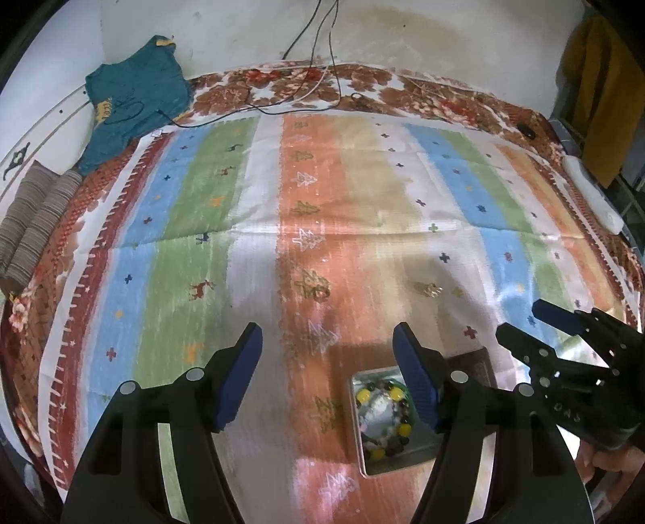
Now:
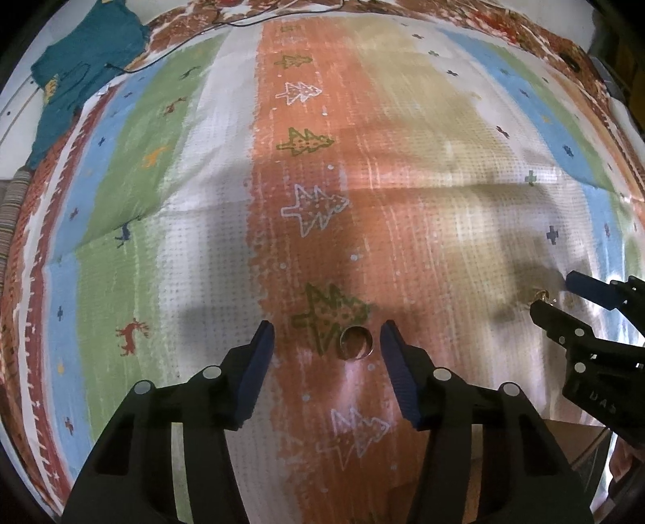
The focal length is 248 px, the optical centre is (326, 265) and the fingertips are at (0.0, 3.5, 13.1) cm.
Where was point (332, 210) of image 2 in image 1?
[316, 241]
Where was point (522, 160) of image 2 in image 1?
[428, 218]
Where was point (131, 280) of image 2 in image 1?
[205, 261]
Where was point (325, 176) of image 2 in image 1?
[314, 226]
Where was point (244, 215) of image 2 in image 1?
[275, 239]
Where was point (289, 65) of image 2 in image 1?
[300, 159]
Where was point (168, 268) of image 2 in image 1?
[234, 256]
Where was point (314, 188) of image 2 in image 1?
[308, 231]
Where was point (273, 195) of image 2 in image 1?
[289, 232]
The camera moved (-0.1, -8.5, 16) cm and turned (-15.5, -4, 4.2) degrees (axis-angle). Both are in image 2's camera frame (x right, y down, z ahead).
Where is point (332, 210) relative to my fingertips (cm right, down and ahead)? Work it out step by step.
Same point in image 1: (316, 241)
Lens distortion: small
With the camera's turn undone = (316, 241) rotated by (15.5, 4, -4.2) degrees = (329, 170)
Parallax in y = 170 - 210 = -40 px
Pixels from centre = 170 - 265 = -95 px
Depth = (focal length × move down - pixels from centre × move ahead) / parallax = (248 × (-8.5) - (-95) × 16) / (-40) = (-2108 - (-1520)) / (-40) = -588 / (-40) = 14.7 cm
Right of the camera = (x - centre x) × depth / focal length = (332 - 326) × 14.7 / 248 = 0.4 cm
Down from the camera = (y - centre y) × depth / focal length = (210 - 265) × 14.7 / 248 = -3.3 cm
From the fingertips = (right, down, depth) - fingertips = (0.4, -3.3, 14.7) - (0.0, 3.5, 13.1) = (0.4, -6.8, 1.6) cm
Between the fingers? no
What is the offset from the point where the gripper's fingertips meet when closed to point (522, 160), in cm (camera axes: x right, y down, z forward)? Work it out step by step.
Same point in image 1: (428, 218)
Lens distortion: too large to triangulate
Depth ≈ 16.0 cm
Right of the camera ≈ 18.1 cm
Down from the camera ≈ -9.8 cm
From the fingertips = (right, down, depth) - fingertips = (18.1, -9.8, 16.0) - (0.0, 3.5, 13.1) = (18.1, -13.3, 2.9) cm
Between the fingers? no
